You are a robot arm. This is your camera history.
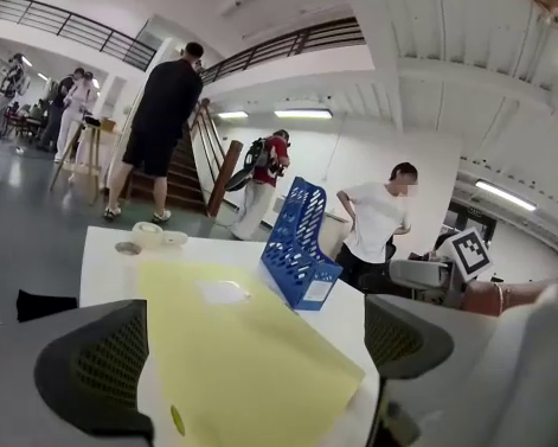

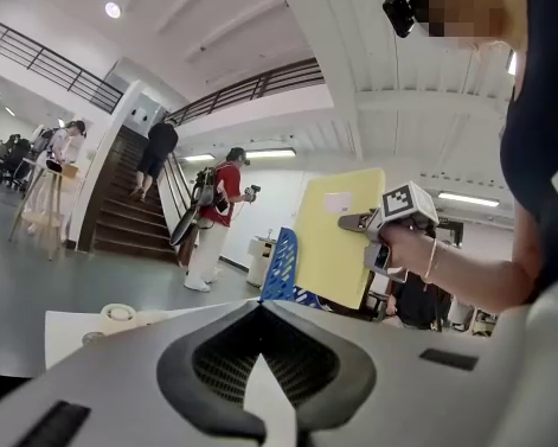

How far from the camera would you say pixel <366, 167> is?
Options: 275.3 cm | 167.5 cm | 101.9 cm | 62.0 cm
275.3 cm
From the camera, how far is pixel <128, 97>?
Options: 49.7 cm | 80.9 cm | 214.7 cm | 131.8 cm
131.8 cm
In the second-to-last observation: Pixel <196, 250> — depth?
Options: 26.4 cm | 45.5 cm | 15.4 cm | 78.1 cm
45.5 cm
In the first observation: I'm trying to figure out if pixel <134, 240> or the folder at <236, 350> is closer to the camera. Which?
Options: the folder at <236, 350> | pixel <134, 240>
the folder at <236, 350>
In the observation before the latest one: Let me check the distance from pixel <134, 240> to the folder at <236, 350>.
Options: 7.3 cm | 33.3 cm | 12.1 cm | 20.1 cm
33.3 cm
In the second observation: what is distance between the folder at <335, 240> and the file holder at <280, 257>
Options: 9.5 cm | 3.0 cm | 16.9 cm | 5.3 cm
16.9 cm
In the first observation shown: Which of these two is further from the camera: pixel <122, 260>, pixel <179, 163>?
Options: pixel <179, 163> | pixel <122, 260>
pixel <179, 163>
